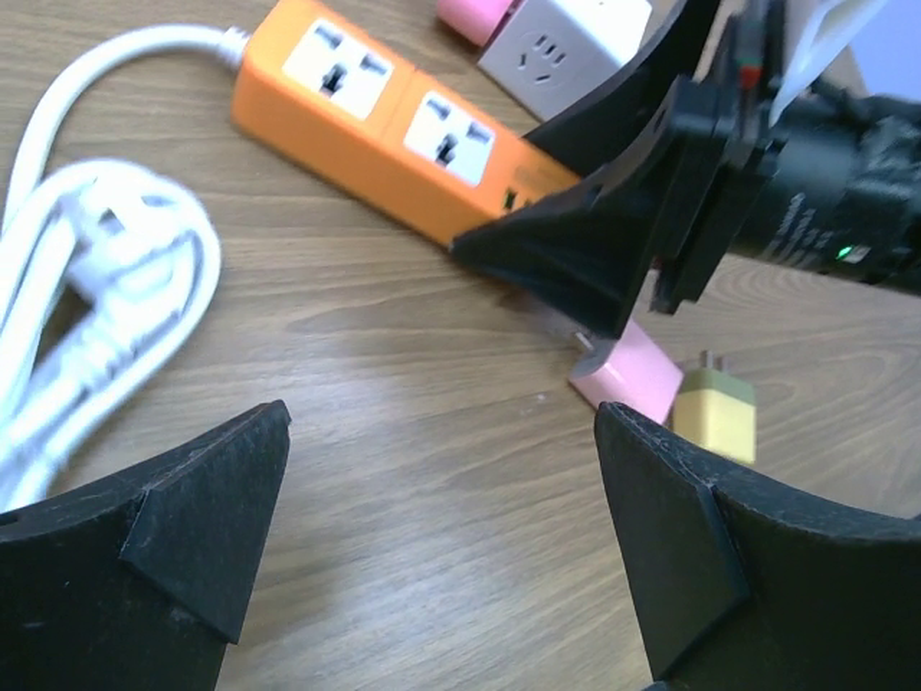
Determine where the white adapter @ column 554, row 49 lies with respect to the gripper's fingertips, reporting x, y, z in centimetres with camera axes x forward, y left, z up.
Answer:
(12.8, -5.1, 16.7)
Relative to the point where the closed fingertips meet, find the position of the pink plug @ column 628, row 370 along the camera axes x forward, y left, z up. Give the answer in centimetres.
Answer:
(10.9, -8.1, 0.9)
